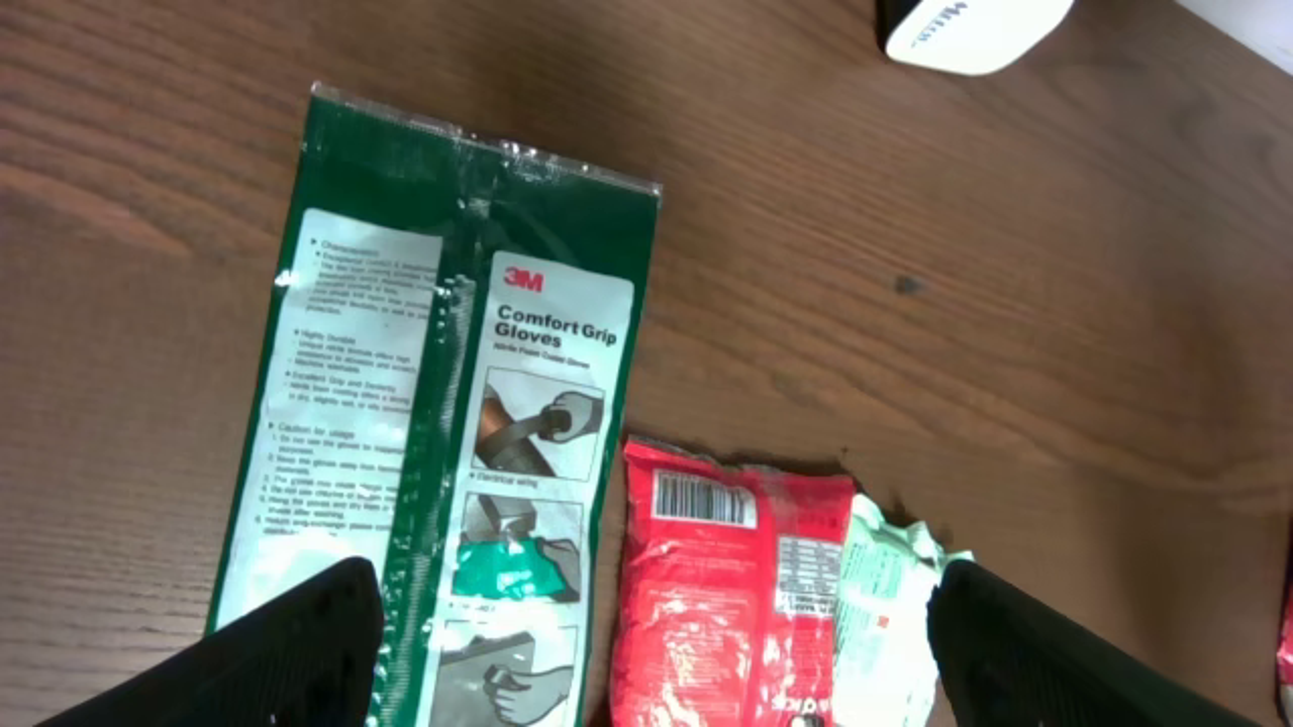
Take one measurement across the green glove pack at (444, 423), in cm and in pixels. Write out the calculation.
Physical span ≈ 13.2 cm
Endpoints: (257, 388), (612, 455)
Apparent span = √((612 − 257)² + (455 − 388)²) = 361 px
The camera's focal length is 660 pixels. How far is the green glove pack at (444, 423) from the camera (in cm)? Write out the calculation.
Depth = focal length × physical span ÷ apparent span = 660 × 13.2 ÷ 361 = 24.1 cm
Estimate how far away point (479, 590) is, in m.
0.243
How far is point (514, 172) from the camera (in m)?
0.265
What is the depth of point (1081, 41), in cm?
42.8
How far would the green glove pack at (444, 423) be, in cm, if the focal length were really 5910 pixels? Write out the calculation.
Depth = focal length × physical span ÷ apparent span = 5910 × 13.2 ÷ 361 = 216.1 cm
